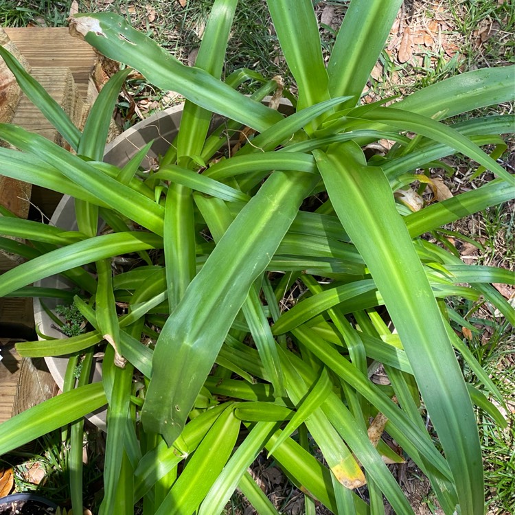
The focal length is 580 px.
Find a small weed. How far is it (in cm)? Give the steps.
Pixel: (71, 320)
Edge pixels: (62, 304), (78, 334)
Span in the image = sqrt((78 - 62)^2 + (334 - 304)^2) = 34 px
True span ≈ 4.1 cm
Distance from the camera = focal length * true span / span in the image = 580 * 4.1 / 34 = 69.9 cm
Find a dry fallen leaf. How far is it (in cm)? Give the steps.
Pixel: (406, 46)
Edge pixels: (402, 62), (409, 27)
Span in the image = sqrt((409 - 402)^2 + (62 - 27)^2) = 36 px
True span ≈ 6.2 cm
Distance from the camera = focal length * true span / span in the image = 580 * 6.2 / 36 = 99.9 cm
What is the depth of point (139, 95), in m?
0.955
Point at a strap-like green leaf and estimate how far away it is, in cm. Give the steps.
Pixel: (170, 70)
Edge pixels: (75, 16), (269, 126)
Span in the image = sqrt((269 - 75)^2 + (126 - 16)^2) = 223 px
True span ≈ 22.1 cm
Distance from the camera = focal length * true span / span in the image = 580 * 22.1 / 223 = 57.5 cm
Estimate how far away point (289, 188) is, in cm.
55.9
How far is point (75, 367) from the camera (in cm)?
68.7
